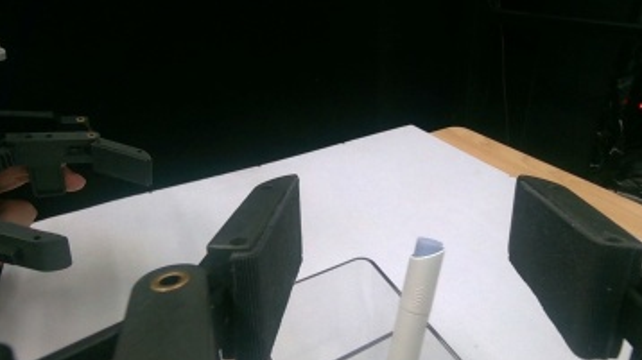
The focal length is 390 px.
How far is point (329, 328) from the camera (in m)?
0.184
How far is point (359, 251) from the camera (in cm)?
35.5
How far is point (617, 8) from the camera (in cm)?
129.7
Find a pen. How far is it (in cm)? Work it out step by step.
Position in the image: (413, 310)
Edges: (397, 314), (426, 321)
Size in pixels = √((426 - 397)² + (321 - 314)²) = 30 px
True size ≈ 1.2 cm
Distance from the camera = focal length × true size / size in pixels = 390 × 1.2 / 30 = 15.6 cm
